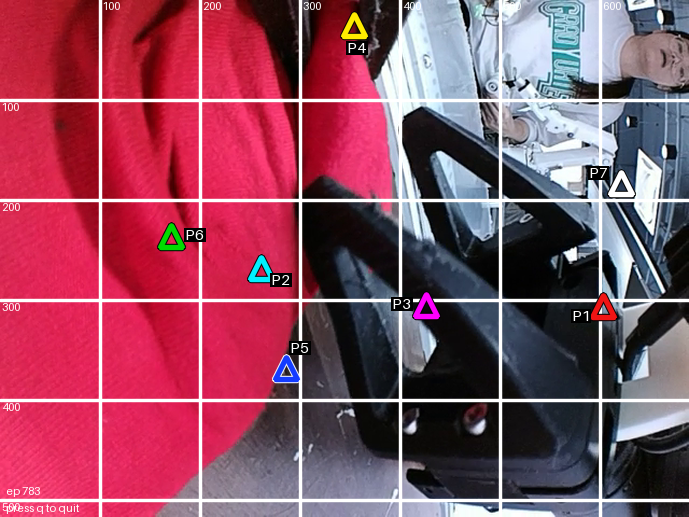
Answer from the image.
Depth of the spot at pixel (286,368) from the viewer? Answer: 3.8 in
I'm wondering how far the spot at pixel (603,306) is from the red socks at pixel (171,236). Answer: 4.4 in
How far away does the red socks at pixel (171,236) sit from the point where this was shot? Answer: 2.2 in
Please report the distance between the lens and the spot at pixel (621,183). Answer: 115.8 in
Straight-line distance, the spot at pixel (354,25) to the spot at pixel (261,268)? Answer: 2.2 in
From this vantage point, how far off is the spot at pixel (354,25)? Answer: 2.7 in
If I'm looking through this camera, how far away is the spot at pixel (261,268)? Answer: 2.9 in
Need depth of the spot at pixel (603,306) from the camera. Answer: 3.5 in
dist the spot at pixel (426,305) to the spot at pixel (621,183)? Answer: 163.4 in
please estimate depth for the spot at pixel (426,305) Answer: 2.8 in
